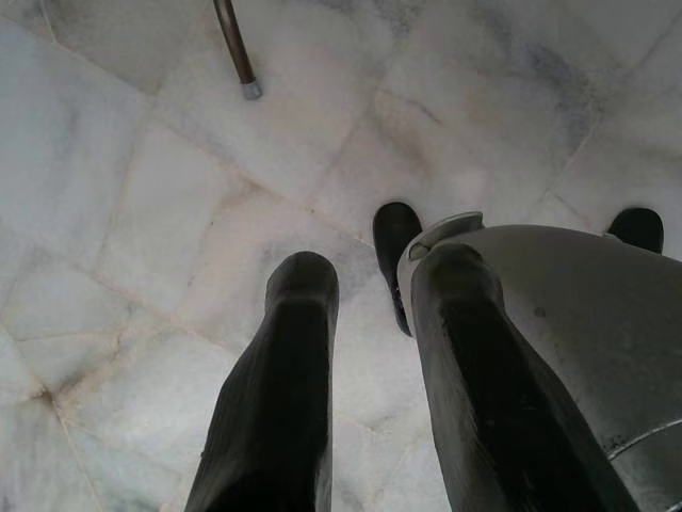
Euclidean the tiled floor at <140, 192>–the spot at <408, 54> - 0.41 meters
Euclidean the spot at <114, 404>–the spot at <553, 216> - 0.69 meters
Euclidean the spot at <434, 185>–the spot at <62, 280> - 0.55 meters
